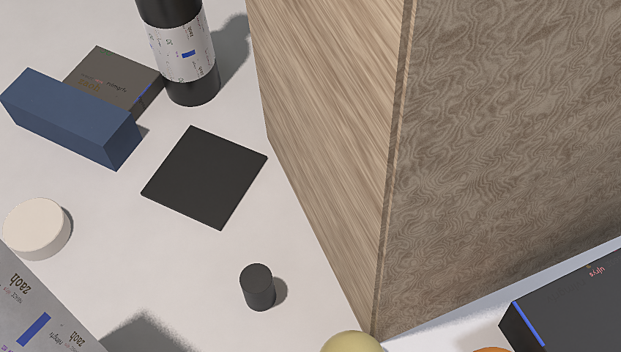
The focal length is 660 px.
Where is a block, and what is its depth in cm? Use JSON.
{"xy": [72, 118], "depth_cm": 64.6}
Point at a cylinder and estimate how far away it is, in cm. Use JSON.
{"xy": [36, 229], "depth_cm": 60.8}
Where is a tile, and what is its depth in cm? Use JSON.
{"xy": [204, 177], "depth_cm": 65.0}
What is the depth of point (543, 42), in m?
0.291
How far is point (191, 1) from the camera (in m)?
0.598
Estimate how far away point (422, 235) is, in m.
0.410
